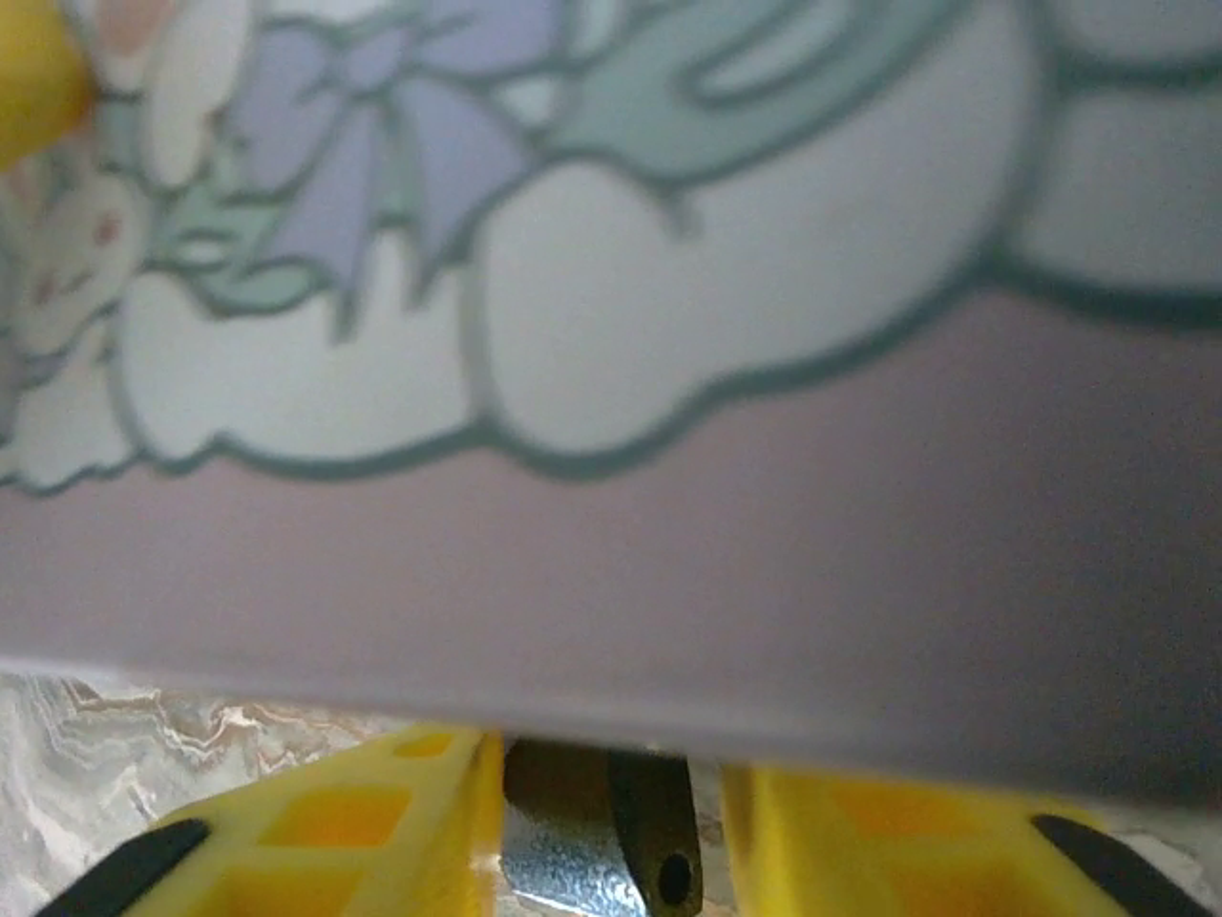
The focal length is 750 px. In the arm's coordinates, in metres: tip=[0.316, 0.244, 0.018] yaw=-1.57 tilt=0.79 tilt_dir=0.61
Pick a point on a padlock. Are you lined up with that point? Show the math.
Padlock: at (650, 841)
Spot straight below the gripper: (622, 741)
Gap right in the picture ~ 0.006 m
Gap up in the picture ~ -0.010 m
Picture right, in the arm's axes = (cos(yaw), sin(yaw)) = (cos(-1.57), sin(-1.57)) = (0.001, -1.000)
Picture up, in the arm's axes = (-sin(yaw), cos(yaw)) = (1.000, 0.001)
Move = gap right * picture right + gap up * picture up = 0.006 * (0.001, -1.000) + (-0.010) * (1.000, 0.001) = (-0.010, -0.006) m
Target = tip + move = (0.316, 0.244) + (-0.010, -0.006) = (0.306, 0.238) m
Length of the move = sqrt((-0.010)**2 + (-0.006)**2) = 0.012 m
Lined up (within 0.02 m)? 0.012 < 0.02, so yes
